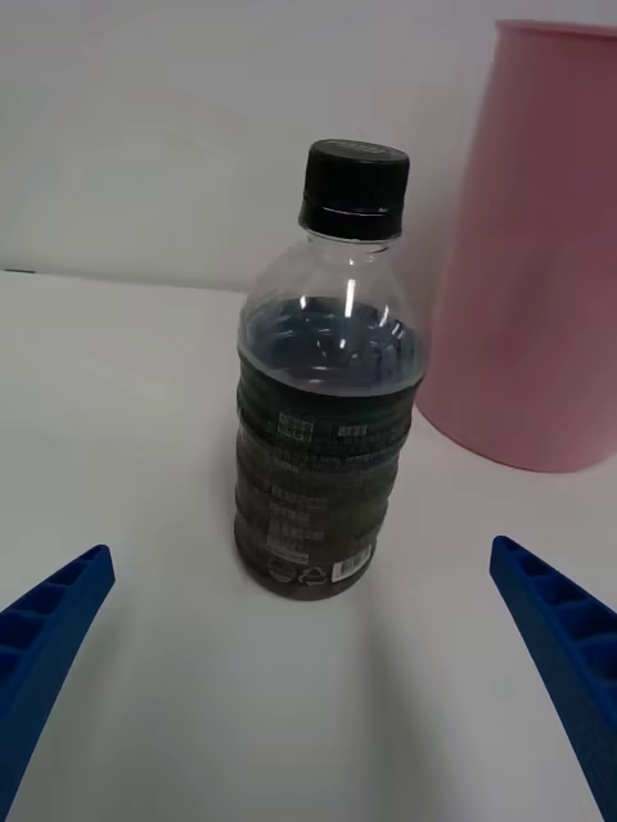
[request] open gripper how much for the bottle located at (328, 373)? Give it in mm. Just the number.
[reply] 64
